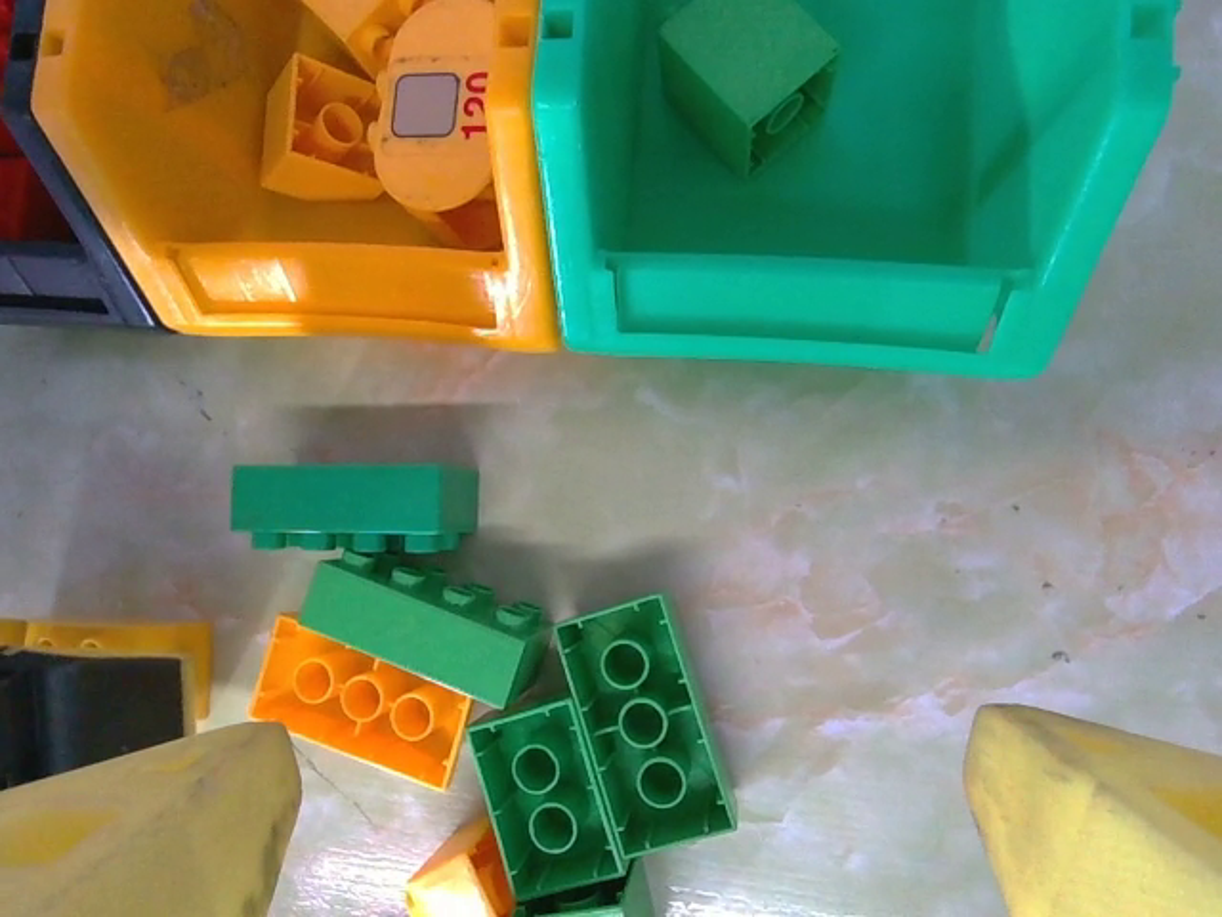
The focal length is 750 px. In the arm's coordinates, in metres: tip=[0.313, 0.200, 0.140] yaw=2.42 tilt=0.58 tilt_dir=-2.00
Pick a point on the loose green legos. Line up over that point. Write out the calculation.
Loose green legos: at (650, 717)
Where the gripper would land: (710, 633)
Gap right in the image ≈ -0.016 m
Gap up in the image ≈ -0.020 m
Image right, in the arm's axes = (cos(yaw), sin(yaw)) = (cos(2.42), sin(2.42)) = (-0.751, 0.661)
Image up, in the arm's axes = (-sin(yaw), cos(yaw)) = (-0.661, -0.751)
Move = gap right · image right + gap up · image up = -0.016 · (-0.751, 0.661) + (-0.020) · (-0.661, -0.751) = (0.025, 0.004) m
Target = tip + move = (0.313, 0.200) + (0.025, 0.004) = (0.338, 0.204) m
Length of the move = √(0.025² + 0.004²) = 0.025 m
Lined up before moving (within 0.02 m)? 0.025 ≥ 0.02, so no
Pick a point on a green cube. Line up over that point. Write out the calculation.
Green cube: at (749, 81)
Where the gripper would land: (710, 633)
Gap right in the image ≈ 0.019 m
Gap up in the image ≈ 0.145 m
Image right, in the arm's axes = (cos(yaw), sin(yaw)) = (cos(2.42), sin(2.42)) = (-0.751, 0.661)
Image up, in the arm's axes = (-sin(yaw), cos(yaw)) = (-0.661, -0.751)
Move = gap right · image right + gap up · image up = 0.019 · (-0.751, 0.661) + 0.145 · (-0.661, -0.751) = (-0.110, -0.096) m
Target = tip + move = (0.313, 0.200) + (-0.110, -0.096) = (0.203, 0.104) m
Length of the move = √((-0.110)² + (-0.096)²) = 0.146 m
Lined up before moving (within 0.02 m)? 0.146 ≥ 0.02, so no
